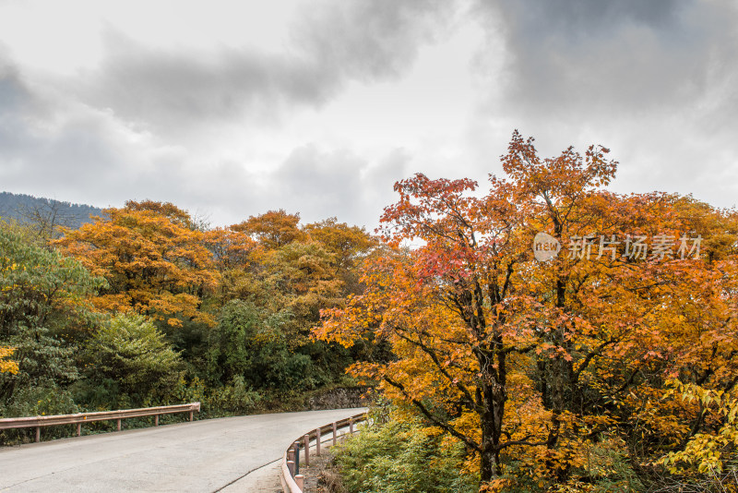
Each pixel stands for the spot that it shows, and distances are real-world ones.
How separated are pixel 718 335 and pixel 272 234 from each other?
32.3 metres

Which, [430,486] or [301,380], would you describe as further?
[301,380]

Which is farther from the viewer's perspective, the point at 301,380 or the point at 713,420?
the point at 301,380

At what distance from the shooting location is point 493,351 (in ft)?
24.2

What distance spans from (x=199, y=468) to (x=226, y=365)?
13.8 meters

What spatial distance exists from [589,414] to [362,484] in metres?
5.68

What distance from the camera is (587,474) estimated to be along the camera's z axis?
7.80 meters

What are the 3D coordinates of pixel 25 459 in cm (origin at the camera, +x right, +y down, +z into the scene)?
(-779, 482, 937)

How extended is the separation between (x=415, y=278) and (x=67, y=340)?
15.5 meters

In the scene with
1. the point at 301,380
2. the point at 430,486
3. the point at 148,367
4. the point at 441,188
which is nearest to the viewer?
the point at 441,188

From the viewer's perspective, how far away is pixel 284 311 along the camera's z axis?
2289 cm

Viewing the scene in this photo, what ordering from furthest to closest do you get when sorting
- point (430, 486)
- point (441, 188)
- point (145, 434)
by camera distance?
1. point (145, 434)
2. point (430, 486)
3. point (441, 188)

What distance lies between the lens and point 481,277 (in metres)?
7.86

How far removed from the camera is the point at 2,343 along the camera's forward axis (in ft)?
39.7

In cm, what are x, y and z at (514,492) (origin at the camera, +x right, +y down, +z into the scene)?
(296, 500, 841)

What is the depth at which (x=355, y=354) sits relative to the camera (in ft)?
101

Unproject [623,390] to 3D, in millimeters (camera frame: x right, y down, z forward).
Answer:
(5839, 3296, 9492)

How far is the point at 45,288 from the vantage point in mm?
13836

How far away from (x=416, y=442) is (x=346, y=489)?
1967 mm

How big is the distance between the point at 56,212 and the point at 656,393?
39.3m

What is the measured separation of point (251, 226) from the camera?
35562 millimetres

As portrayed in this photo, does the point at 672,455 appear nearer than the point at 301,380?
Yes

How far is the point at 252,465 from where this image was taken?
389 inches
